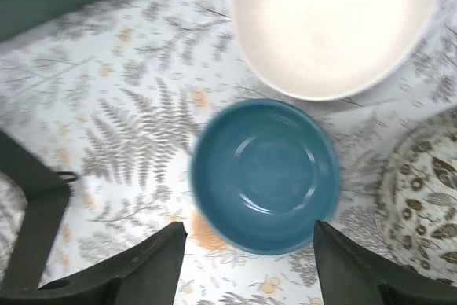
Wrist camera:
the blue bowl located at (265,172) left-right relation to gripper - Right.
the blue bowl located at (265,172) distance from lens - 261 millimetres.
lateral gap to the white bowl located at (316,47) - Right by 51 millimetres.
